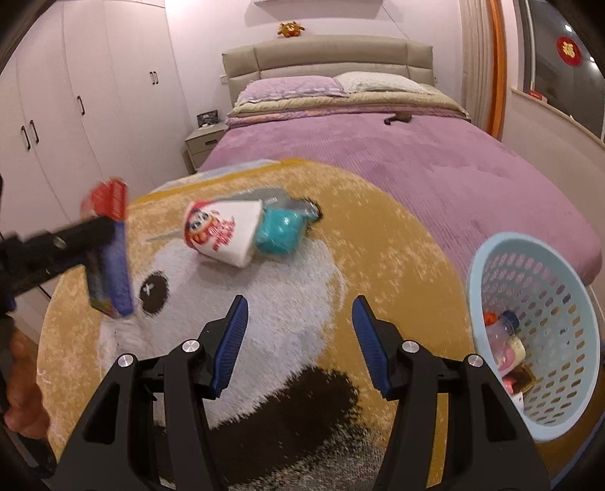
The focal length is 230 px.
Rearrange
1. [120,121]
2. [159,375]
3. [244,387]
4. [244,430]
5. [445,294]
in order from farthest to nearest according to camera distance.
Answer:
[120,121] > [445,294] > [244,387] > [244,430] > [159,375]

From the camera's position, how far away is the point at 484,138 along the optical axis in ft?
3.130

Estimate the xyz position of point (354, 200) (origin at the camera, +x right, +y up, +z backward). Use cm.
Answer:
(5.9, 5.1, -25.6)

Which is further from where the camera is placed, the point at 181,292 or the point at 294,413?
the point at 181,292

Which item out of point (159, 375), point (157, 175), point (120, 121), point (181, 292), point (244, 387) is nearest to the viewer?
point (159, 375)

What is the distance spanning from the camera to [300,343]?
15.9 centimetres

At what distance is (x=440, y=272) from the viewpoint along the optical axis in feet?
0.586

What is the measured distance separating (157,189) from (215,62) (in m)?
2.046

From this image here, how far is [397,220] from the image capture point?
227 millimetres

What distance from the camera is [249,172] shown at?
13.58 inches

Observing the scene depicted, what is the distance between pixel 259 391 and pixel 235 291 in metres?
0.090

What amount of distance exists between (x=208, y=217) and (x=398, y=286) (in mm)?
181

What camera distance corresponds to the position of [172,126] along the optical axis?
1613mm

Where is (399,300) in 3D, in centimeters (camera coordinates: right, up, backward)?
(7.6, -4.3, -16.9)

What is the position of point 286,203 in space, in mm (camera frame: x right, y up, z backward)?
(-18, 49, -267)

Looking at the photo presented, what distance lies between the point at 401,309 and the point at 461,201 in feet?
1.853

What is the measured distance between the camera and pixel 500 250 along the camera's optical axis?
0.215m

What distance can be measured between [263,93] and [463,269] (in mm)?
1527

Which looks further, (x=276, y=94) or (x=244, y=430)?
(x=276, y=94)

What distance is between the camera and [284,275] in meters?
0.203

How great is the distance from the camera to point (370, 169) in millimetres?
706

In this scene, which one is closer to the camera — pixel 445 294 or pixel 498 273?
pixel 445 294

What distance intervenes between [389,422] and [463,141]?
126.0 cm
